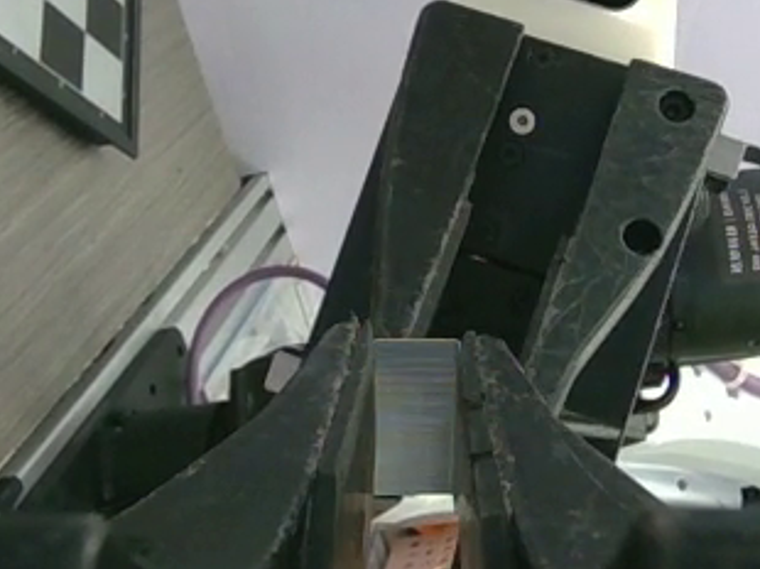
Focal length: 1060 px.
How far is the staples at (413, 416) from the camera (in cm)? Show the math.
Physical size ≈ 2.2 cm
Edges: (413, 339), (413, 496)
Size in pixels = 496 − 339 = 157 px
Distance = focal length × physical size ÷ size in pixels = 1060 × 2.2 ÷ 157 = 14.9 cm
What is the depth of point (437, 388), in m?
0.15
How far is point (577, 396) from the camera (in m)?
0.21
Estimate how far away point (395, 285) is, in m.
0.19
